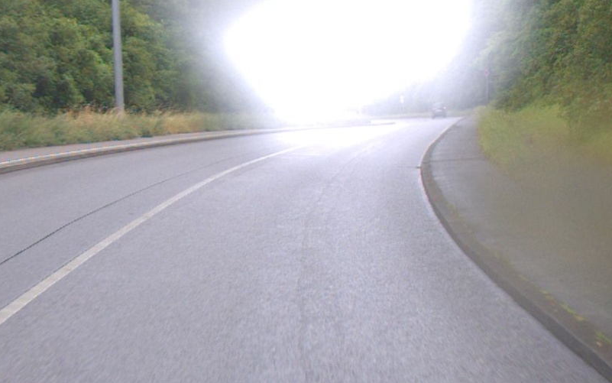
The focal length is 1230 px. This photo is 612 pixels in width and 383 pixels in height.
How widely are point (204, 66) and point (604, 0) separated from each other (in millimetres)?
40481

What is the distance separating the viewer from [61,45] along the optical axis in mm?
45110

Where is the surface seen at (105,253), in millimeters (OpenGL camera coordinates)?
(-1930, -566, -11832)

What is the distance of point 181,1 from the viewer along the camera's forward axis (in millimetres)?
72808

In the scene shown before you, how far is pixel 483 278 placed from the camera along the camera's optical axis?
1068 cm

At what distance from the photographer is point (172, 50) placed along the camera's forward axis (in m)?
63.4

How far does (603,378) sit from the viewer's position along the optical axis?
694cm

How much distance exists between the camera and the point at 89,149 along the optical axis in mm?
30064

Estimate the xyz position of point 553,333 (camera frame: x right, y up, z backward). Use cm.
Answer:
(160, -87, -828)

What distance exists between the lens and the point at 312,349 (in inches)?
300

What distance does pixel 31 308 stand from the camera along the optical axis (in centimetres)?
867

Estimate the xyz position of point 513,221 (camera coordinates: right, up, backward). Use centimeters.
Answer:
(231, -30, -1419)

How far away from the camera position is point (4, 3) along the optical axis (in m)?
35.8
